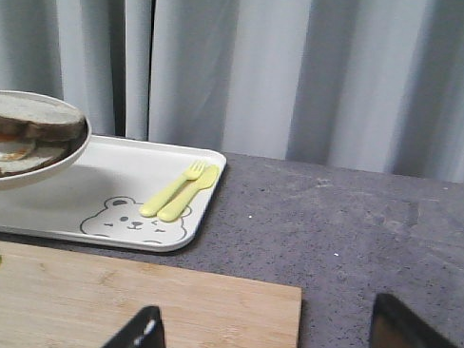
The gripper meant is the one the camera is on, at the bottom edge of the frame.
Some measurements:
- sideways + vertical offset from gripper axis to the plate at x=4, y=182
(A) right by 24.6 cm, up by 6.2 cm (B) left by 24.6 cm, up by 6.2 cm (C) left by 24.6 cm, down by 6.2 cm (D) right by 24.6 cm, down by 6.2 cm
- C
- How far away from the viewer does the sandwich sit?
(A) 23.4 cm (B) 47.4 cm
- B
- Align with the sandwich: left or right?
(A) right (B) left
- B
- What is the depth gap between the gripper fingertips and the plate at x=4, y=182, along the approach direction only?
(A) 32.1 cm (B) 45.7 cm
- A
